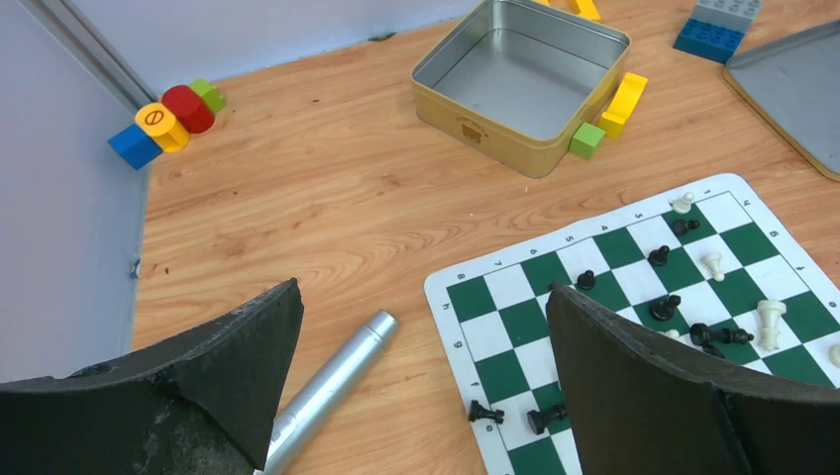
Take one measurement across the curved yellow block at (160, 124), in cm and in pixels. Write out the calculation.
True size ≈ 6.9 cm
Edges: (142, 106), (182, 146)
Size in pixels = √((182 - 142)² + (146 - 106)²) = 57 px
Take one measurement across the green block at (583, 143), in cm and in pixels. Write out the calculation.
True size ≈ 3.4 cm
Edges: (578, 155), (594, 125)
Size in pixels = √((594 - 578)² + (155 - 125)²) = 34 px
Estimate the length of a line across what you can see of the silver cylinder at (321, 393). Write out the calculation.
True size ≈ 3.0 cm
Edges: (308, 382), (336, 406)
Size in pixels = √((336 - 308)² + (406 - 382)²) = 37 px
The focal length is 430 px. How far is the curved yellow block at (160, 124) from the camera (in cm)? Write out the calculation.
Distance = focal length · true size / size in pixels = 430 · 6.9 / 57 = 52.1 cm
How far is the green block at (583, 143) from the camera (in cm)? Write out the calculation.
Distance = focal length · true size / size in pixels = 430 · 3.4 / 34 = 43.0 cm
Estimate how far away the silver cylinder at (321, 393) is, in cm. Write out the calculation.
Distance = focal length · true size / size in pixels = 430 · 3.0 / 37 = 34.9 cm
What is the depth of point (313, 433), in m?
0.342
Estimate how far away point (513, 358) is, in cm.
36.9
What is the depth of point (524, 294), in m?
0.394
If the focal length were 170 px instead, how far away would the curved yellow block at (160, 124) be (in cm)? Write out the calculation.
Distance = focal length · true size / size in pixels = 170 · 6.9 / 57 = 20.6 cm
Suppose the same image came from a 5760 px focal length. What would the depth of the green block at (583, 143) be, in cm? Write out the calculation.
Distance = focal length · true size / size in pixels = 5760 · 3.4 / 34 = 576.0 cm
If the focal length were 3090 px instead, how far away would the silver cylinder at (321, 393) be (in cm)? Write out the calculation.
Distance = focal length · true size / size in pixels = 3090 · 3.0 / 37 = 250.5 cm
